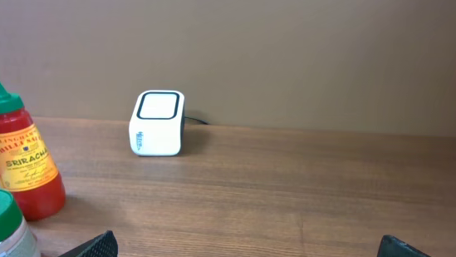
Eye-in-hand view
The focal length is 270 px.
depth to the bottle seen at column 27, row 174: 31.0 centimeters.
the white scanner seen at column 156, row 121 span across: 9.3 centimeters.
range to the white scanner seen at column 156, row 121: 48.0 centimeters.
